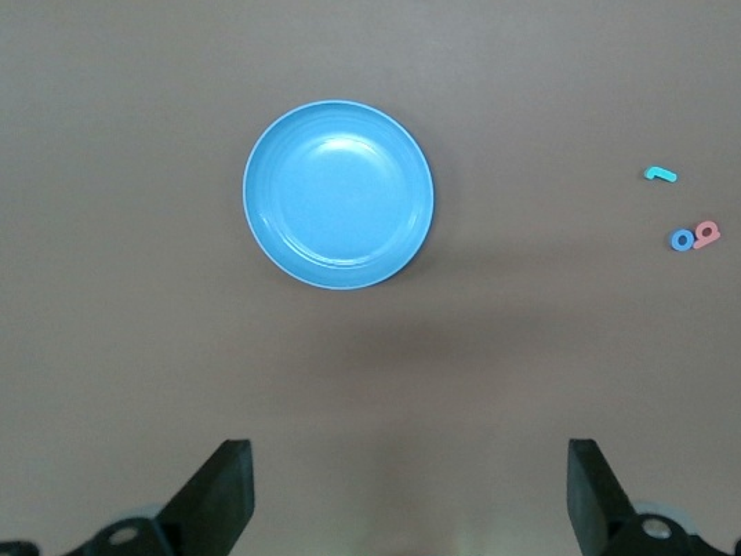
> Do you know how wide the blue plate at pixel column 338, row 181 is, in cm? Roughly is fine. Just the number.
20
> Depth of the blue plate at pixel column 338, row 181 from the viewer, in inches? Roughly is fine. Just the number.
22
